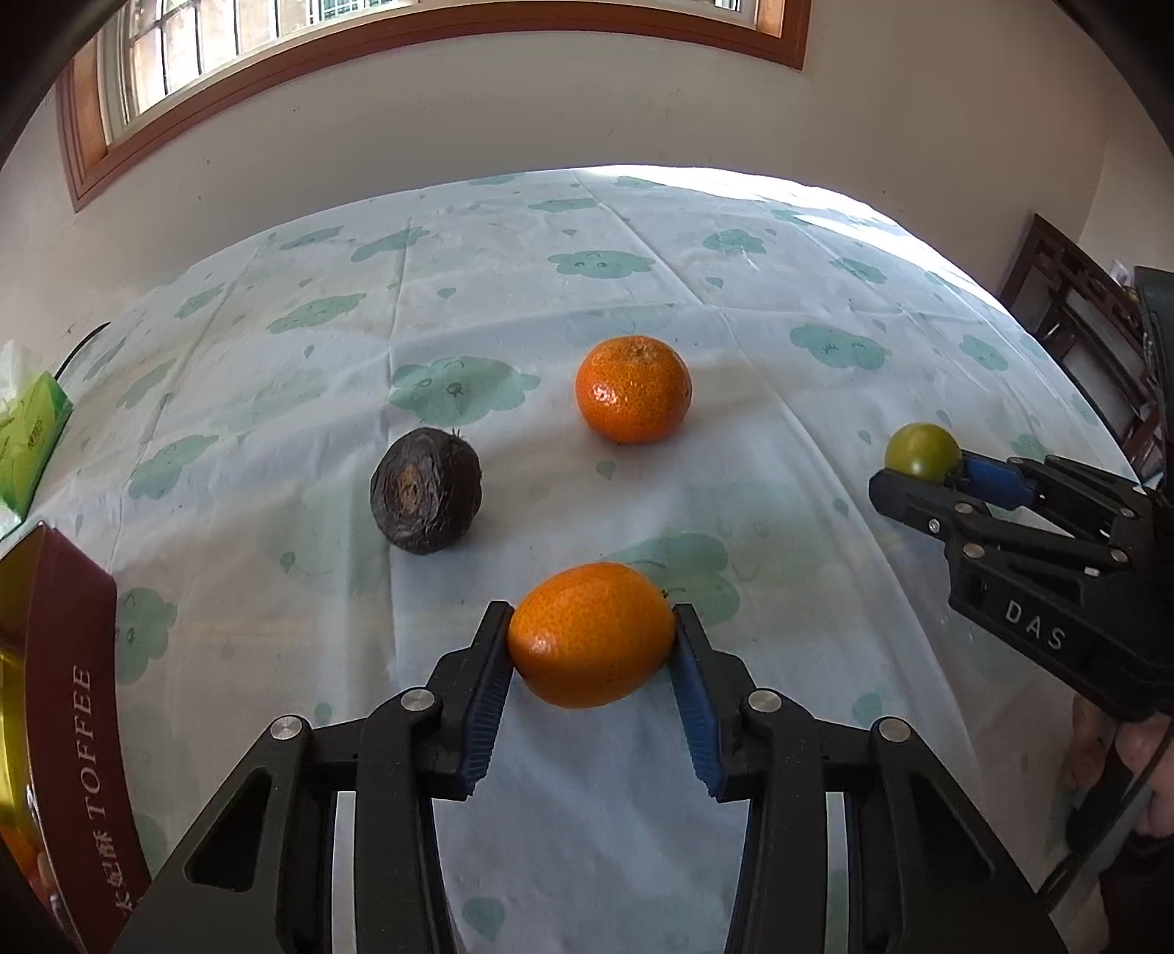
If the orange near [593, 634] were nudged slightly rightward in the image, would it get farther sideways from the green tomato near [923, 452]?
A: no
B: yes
A
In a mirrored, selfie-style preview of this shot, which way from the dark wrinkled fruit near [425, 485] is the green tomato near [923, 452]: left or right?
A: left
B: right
A
